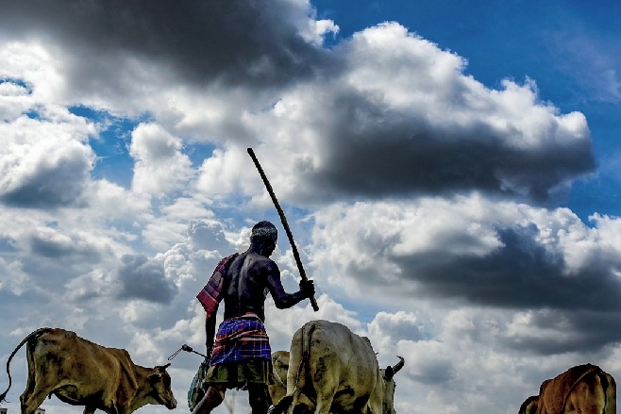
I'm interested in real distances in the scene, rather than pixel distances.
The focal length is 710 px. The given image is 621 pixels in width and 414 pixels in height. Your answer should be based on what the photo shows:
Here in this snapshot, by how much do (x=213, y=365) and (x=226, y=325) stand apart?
1.57 ft

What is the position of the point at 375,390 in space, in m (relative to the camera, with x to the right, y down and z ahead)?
(1.10, 3.18, 12.18)

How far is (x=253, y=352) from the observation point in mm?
8172

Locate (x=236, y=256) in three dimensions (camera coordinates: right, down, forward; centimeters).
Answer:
(-93, 65, 881)

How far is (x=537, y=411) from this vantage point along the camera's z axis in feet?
54.9

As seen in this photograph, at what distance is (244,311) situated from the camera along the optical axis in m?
8.42

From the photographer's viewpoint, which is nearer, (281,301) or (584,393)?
(281,301)

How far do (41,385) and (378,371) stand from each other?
7713 mm

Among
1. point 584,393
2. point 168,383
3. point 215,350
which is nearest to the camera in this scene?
point 215,350

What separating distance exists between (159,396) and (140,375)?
109 centimetres

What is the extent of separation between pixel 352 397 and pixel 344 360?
1.01 metres

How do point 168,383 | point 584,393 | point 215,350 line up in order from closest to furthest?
point 215,350 < point 584,393 < point 168,383

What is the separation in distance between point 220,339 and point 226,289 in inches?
24.3

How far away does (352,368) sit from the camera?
11437 mm

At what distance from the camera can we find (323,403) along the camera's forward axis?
36.0 ft

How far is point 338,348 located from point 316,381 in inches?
24.3

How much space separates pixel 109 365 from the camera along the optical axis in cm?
1697

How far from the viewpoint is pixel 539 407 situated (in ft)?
50.6

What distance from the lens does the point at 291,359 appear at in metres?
11.1

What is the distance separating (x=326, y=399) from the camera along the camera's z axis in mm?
10971

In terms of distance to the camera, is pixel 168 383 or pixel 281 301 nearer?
pixel 281 301

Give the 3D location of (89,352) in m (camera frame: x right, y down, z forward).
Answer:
(-5.12, 3.40, 16.29)
